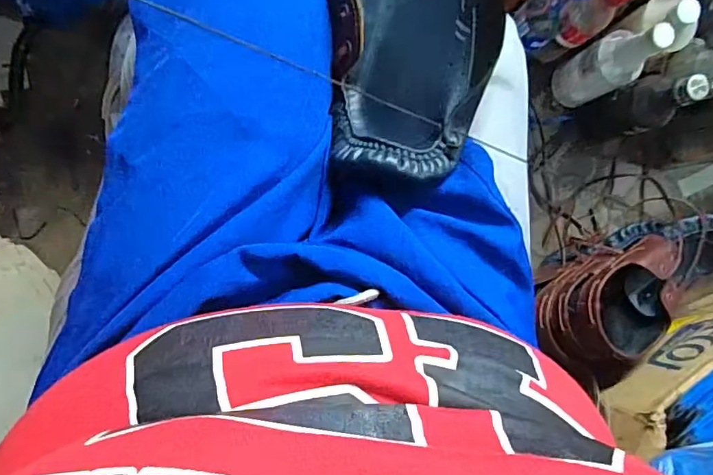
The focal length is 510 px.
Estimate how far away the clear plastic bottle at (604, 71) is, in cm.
67.9
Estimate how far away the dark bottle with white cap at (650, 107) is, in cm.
70.0
